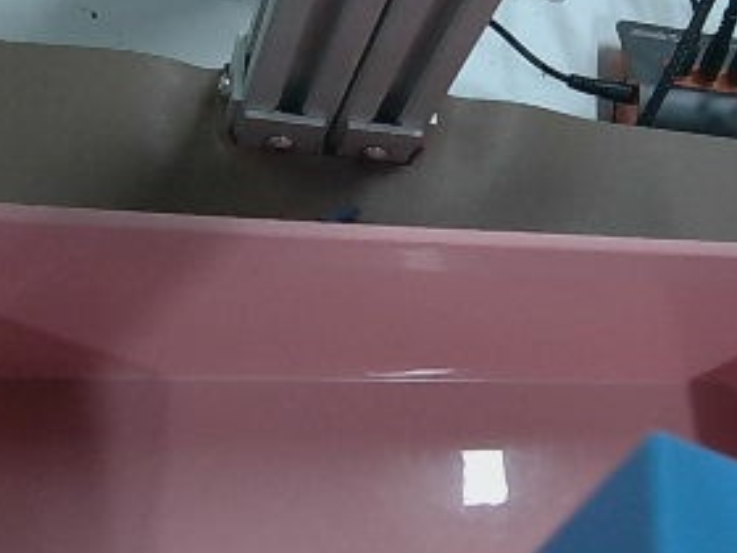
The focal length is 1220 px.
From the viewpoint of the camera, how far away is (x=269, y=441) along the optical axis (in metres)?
0.38

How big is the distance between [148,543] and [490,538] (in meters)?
0.10

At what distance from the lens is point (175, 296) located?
331 mm

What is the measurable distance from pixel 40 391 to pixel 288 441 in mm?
74

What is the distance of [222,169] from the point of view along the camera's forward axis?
41.4cm

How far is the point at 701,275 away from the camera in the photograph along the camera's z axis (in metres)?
0.34

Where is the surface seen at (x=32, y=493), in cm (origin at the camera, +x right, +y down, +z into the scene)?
(-9.5, 6.2, 36.3)

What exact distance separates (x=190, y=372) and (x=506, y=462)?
105 millimetres

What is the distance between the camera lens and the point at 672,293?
0.35 meters

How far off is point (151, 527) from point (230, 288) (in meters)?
0.09

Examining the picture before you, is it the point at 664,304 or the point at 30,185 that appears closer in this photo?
the point at 664,304

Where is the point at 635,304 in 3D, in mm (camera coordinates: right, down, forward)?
(79, 8, 356)

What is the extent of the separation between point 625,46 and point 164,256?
13.55 inches

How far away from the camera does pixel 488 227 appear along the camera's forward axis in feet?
1.41

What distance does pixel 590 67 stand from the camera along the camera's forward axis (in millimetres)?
601

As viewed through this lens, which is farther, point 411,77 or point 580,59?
point 580,59

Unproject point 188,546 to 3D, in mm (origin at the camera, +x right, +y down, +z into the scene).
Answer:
(-52, 78, 367)

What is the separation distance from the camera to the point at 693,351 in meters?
0.40

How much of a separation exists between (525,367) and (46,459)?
0.489 ft

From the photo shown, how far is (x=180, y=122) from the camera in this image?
41.7 cm

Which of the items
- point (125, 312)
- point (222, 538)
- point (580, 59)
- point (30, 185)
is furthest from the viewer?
point (580, 59)

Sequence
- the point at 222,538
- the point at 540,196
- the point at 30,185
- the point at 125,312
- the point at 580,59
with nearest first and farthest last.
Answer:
1. the point at 125,312
2. the point at 222,538
3. the point at 30,185
4. the point at 540,196
5. the point at 580,59

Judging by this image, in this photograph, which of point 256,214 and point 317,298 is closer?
point 317,298
